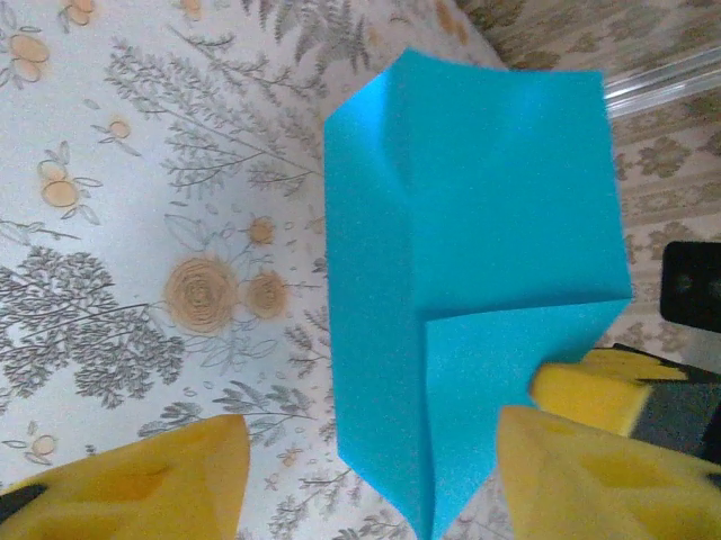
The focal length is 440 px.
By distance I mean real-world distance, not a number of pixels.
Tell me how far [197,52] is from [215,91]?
0.073 feet

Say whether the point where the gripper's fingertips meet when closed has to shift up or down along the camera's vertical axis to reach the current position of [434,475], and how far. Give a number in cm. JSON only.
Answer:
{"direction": "down", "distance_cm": 4.3}

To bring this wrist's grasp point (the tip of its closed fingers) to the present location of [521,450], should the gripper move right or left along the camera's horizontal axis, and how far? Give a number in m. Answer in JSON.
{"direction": "right", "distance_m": 0.027}

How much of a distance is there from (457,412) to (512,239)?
70mm

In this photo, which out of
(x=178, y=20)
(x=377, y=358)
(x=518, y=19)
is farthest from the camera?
(x=518, y=19)

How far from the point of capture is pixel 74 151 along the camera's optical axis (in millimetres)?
191

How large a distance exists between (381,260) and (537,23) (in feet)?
1.90

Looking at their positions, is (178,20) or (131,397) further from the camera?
(178,20)

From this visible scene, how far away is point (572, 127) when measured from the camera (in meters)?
0.18

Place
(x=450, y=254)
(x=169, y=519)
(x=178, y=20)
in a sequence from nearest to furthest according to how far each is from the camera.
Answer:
(x=169, y=519) → (x=450, y=254) → (x=178, y=20)

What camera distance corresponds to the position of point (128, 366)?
0.20 m

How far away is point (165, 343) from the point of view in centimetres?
21.2

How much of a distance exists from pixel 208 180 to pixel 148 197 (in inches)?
1.44

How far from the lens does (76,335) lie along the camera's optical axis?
0.600 ft

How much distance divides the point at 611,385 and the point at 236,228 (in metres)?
0.20

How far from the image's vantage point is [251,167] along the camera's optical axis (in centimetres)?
26.4

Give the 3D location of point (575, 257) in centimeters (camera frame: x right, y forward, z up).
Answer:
(8.5, 17.7, 0.6)

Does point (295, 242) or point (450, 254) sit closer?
point (450, 254)

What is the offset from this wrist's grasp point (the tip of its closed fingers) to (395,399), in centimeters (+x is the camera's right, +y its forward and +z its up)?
(1.1, 8.0, -1.7)

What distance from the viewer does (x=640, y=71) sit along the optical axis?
2.265ft

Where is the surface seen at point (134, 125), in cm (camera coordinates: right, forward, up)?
(-11.2, 21.2, 7.1)

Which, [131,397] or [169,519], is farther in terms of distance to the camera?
[131,397]

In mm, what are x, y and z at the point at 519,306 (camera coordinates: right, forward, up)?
(60, 170, -14)

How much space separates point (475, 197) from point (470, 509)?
0.36 m

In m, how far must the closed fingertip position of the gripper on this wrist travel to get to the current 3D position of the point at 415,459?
0.08

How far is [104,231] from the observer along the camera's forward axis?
0.20 m

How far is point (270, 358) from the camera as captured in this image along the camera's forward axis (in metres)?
0.26
